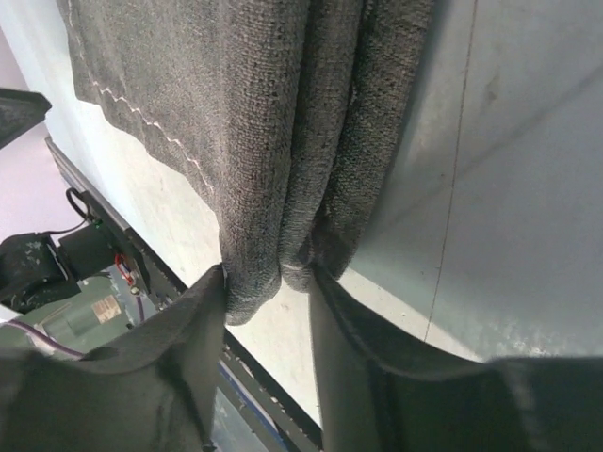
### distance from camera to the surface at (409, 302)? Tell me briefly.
The z-distance from the camera to the surface at (409, 302) is 13.4 cm.

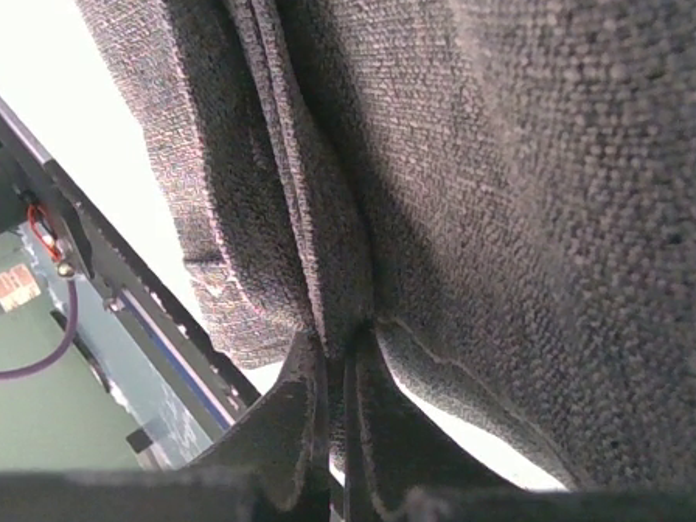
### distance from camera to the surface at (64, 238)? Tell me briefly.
The z-distance from the camera to the surface at (64, 238) is 46.4 cm.

